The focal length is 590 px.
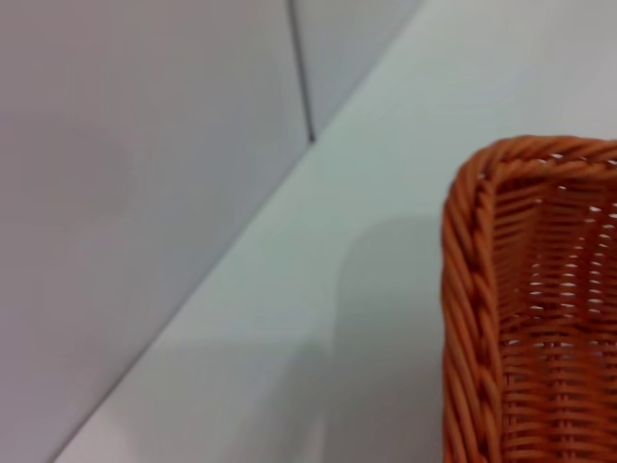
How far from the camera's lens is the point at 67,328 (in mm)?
232

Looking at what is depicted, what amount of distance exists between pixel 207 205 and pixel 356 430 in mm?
125

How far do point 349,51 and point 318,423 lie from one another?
199mm

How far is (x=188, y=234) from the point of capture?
0.273m

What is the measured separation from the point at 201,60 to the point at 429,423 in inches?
7.33

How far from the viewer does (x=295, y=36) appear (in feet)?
0.901

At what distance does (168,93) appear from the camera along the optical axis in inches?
8.48

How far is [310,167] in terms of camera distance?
0.338 metres

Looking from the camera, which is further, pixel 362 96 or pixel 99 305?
pixel 362 96

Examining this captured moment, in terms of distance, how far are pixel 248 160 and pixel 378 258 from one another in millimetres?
86

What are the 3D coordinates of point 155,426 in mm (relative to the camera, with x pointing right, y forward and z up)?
(-69, 278, -91)

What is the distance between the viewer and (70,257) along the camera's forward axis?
0.212 meters

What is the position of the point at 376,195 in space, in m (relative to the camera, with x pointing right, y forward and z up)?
(0.042, 0.330, 0.022)

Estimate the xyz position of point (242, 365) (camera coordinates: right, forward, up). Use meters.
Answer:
(-0.029, 0.289, -0.064)

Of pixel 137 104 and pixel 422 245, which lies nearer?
pixel 137 104

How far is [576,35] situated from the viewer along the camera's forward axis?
0.376 metres

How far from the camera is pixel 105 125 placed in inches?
7.72

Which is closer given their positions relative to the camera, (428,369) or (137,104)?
(137,104)

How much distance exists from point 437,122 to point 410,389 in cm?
16.1

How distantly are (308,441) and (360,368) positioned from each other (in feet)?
0.136

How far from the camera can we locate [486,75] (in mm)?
366
